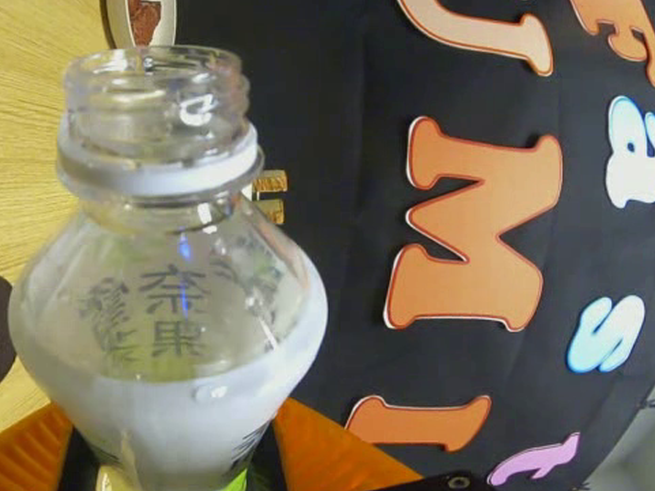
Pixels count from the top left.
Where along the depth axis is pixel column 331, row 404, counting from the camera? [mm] 704 millimeters
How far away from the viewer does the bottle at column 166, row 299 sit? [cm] 7.1 centimeters
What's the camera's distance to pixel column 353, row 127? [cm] 63.8 centimeters
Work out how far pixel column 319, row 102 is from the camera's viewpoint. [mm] 629 millimeters
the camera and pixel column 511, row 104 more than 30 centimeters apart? yes
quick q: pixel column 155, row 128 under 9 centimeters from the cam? yes
